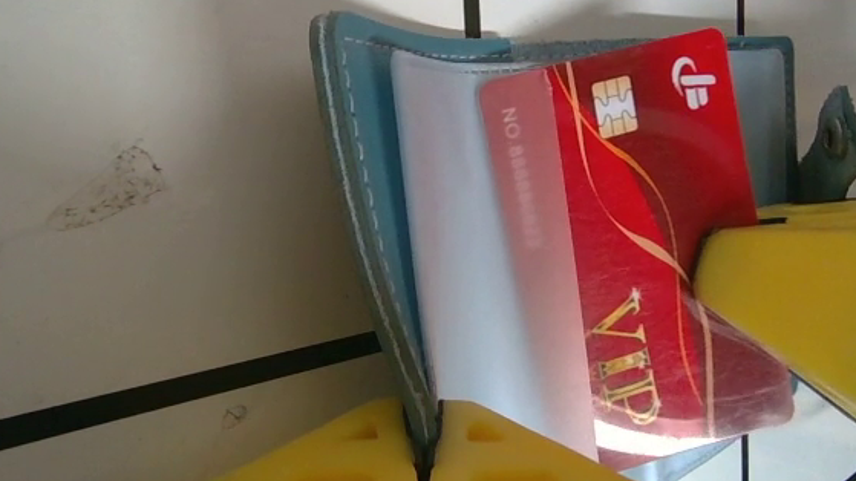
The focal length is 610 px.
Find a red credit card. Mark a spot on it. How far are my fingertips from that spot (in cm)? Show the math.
Where the fingertips would meet: pixel (424, 434), depth ≈ 9.4 cm
Red credit card: pixel (651, 149), depth ≈ 11.9 cm
Ahead = object depth − fingertip depth = 11.9 − 9.4 = 2.5 cm
Right of the fingertips ≈ 4.5 cm
Down from the fingertips ≈ -4.7 cm
Total distance = √(ahead² + right² + down²) = √(2.5² + 4.5² + (-4.7)²) = 7.0 cm
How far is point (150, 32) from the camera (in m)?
0.083
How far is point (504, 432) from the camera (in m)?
0.079
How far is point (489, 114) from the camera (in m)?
0.109
